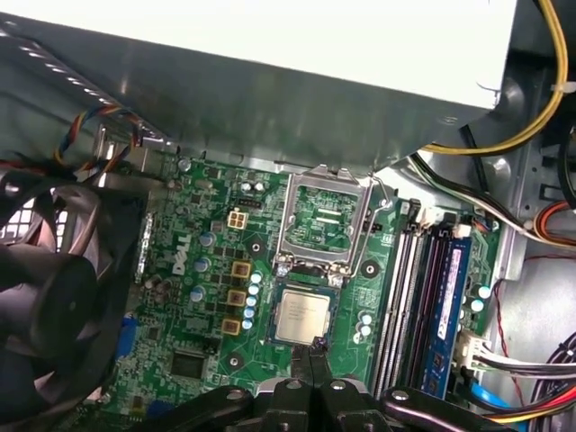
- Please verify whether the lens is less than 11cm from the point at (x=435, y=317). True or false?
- False.
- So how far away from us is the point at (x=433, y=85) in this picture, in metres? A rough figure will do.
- 0.09m.
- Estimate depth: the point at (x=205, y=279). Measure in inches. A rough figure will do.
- 9in.
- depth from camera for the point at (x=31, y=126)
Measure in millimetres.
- 141mm.
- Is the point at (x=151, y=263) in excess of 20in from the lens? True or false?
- False.
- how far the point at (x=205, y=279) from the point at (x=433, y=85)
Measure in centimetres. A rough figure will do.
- 18cm.
